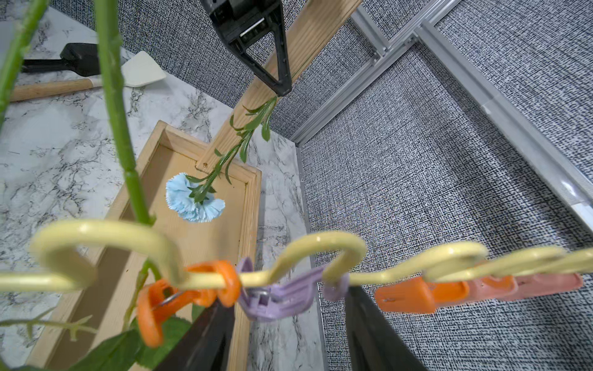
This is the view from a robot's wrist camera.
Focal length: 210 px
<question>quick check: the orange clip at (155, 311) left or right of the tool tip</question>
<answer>Left.</answer>
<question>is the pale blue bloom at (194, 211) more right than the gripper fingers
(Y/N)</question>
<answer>N.</answer>
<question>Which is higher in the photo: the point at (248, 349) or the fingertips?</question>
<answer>The fingertips.</answer>
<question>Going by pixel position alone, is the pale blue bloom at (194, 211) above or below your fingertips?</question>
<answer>Above.</answer>
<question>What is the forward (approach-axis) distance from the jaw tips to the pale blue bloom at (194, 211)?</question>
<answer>14.3cm.</answer>
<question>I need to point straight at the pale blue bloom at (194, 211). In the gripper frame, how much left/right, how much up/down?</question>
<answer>11.5cm to the left; 5.5cm down.</answer>
